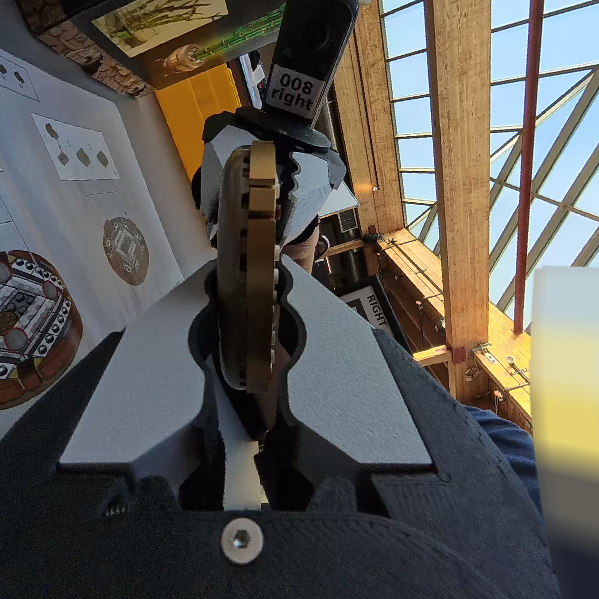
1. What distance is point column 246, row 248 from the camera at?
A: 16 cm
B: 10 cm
B
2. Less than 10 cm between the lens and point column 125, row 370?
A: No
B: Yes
B
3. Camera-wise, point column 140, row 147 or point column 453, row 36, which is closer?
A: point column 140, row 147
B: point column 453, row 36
A
